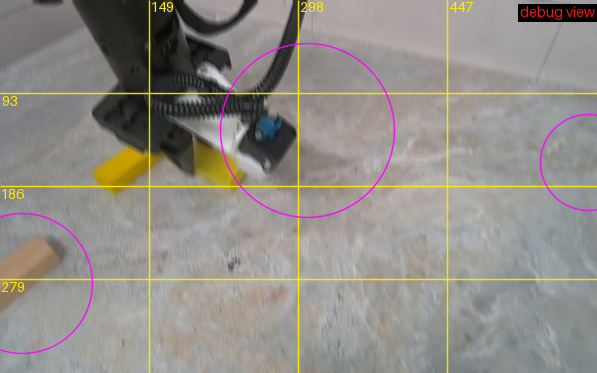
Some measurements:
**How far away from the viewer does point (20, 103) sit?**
49.1 cm

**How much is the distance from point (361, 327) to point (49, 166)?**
36.7 cm

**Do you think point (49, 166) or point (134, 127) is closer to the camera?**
point (134, 127)

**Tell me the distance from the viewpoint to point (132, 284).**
29.0 cm

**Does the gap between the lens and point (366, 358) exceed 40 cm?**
no

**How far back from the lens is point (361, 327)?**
25.8 cm

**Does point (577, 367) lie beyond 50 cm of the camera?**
no

